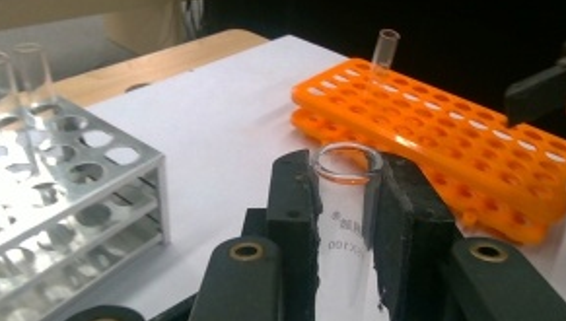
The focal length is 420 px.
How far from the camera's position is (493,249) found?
0.072m

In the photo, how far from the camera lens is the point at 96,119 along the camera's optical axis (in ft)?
0.885

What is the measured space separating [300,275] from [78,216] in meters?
0.193

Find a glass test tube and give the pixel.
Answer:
(339, 269)

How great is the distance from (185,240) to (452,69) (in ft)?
3.330

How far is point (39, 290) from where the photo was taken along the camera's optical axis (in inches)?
8.76

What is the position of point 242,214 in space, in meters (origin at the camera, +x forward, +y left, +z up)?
(0.322, 0.031, -0.042)

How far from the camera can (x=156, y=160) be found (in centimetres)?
24.6

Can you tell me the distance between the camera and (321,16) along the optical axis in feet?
4.417

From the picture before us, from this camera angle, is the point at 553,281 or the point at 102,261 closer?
the point at 102,261

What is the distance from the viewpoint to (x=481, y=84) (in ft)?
3.531

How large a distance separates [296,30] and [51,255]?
51.90 inches

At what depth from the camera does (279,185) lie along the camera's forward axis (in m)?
0.091

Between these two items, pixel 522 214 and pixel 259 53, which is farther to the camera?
pixel 259 53

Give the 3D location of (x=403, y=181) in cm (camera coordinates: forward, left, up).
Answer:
(9.0, -2.6, -0.5)

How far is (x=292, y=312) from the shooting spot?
0.082m

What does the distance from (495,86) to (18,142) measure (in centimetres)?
107.9

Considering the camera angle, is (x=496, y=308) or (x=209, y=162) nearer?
(x=496, y=308)
